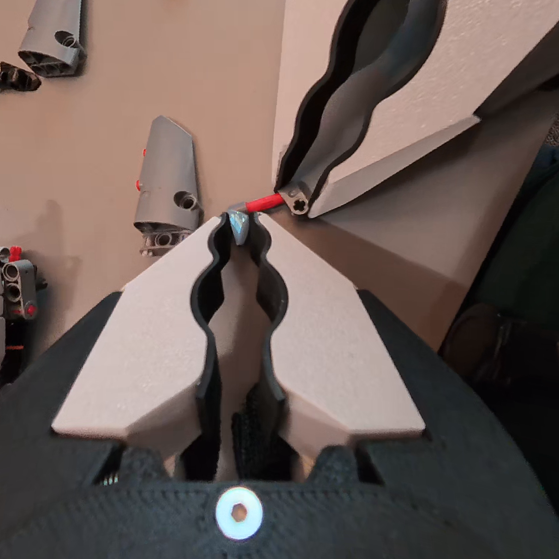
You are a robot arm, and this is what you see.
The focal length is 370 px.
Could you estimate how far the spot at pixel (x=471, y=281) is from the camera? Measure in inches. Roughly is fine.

It's roughly 6 in from the lens.

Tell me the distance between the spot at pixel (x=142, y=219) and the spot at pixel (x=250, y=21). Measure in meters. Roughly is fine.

Somewhere around 0.11 m.

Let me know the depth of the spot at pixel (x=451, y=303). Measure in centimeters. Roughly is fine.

15 cm from the camera.

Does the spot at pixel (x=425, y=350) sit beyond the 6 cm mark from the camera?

Yep.

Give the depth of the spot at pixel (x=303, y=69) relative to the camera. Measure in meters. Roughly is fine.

Estimated at 0.11 m.

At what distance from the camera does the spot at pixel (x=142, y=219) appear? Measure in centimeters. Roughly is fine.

Approximately 14 cm.

